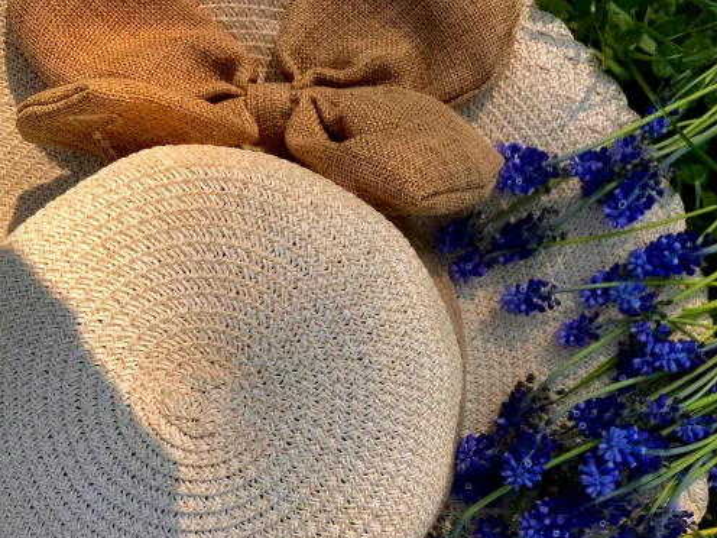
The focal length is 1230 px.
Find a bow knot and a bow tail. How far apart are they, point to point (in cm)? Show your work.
Bow knot: pixel (272, 113), depth: about 49.3 cm
Bow tail: pixel (393, 148), depth: about 46.7 cm
Gap in the image plane: about 5.2 cm
Depth gap = 49.3 - 46.7 = 2.6 cm
Total distance = sqrt(gap in the image plane^2 + depth gap^2) = sqrt(5.2^2 + 2.6^2) = 5.8 cm
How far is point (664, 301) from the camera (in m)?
0.511
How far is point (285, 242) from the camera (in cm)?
46.7
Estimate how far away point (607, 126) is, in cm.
51.9
